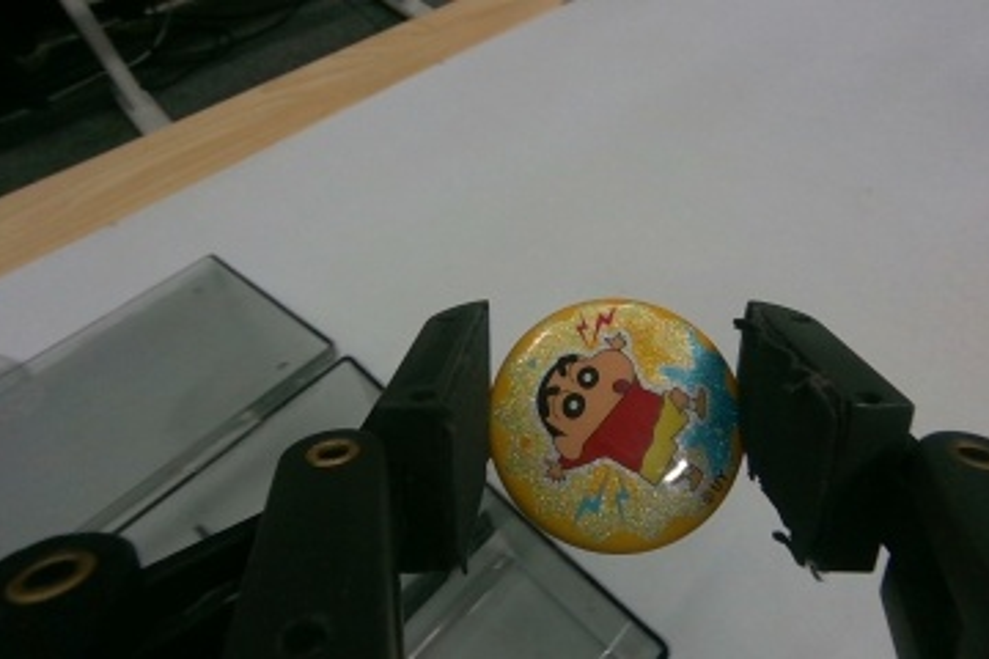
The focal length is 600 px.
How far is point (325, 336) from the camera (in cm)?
24.4
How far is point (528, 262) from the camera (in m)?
0.266
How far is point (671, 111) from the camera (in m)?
0.334
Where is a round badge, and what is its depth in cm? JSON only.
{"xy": [614, 405], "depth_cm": 8.9}
